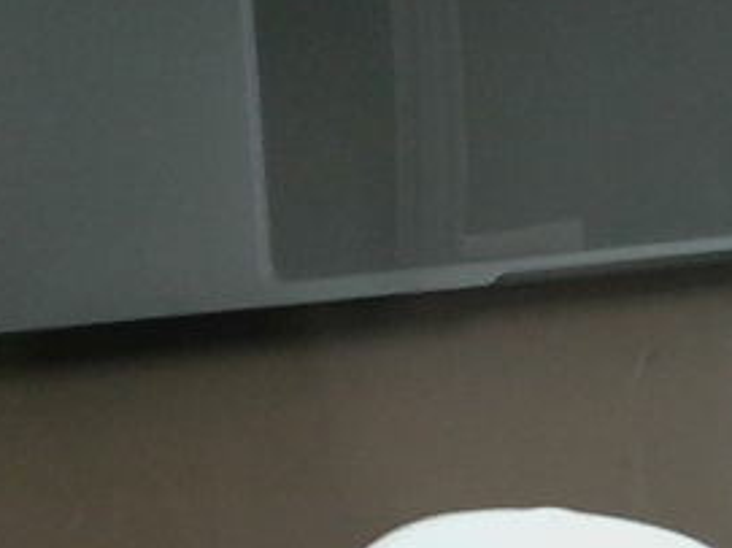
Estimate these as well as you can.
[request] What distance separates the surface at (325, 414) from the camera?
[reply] 9.3 inches
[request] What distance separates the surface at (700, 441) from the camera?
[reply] 9.4 inches
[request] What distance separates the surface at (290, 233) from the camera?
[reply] 9.3 inches
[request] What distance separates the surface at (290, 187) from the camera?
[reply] 9.3 inches
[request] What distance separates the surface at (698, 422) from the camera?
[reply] 9.4 inches
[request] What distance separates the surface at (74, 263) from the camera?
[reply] 9.2 inches
